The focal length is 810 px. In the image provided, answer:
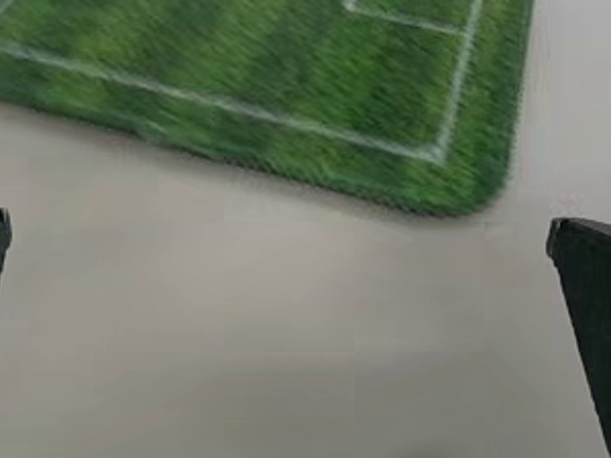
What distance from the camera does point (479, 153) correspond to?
16.1 cm

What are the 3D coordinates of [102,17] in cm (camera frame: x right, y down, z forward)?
(-4.7, -4.9, 18.0)

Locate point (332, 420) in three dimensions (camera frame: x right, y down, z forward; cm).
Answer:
(0.4, 2.7, 11.6)

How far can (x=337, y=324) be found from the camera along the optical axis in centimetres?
13.0

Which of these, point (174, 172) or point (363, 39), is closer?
point (174, 172)

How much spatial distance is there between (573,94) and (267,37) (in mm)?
69

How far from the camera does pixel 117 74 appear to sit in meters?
0.17

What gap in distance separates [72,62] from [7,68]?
14 mm

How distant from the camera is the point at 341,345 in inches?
4.97

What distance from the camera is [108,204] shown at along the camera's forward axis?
0.14m

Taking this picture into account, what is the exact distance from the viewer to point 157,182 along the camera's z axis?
0.15m

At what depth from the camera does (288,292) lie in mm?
134

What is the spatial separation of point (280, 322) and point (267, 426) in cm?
2.0

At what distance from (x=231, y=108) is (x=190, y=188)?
0.02 metres

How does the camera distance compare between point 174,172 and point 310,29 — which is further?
point 310,29

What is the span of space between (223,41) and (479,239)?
0.238ft

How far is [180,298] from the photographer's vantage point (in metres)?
0.13

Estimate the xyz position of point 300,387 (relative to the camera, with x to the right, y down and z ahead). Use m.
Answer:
(-0.001, 0.023, 0.119)

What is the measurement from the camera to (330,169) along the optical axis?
153 mm

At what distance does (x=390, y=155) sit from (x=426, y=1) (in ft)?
0.20

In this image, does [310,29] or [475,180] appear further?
[310,29]
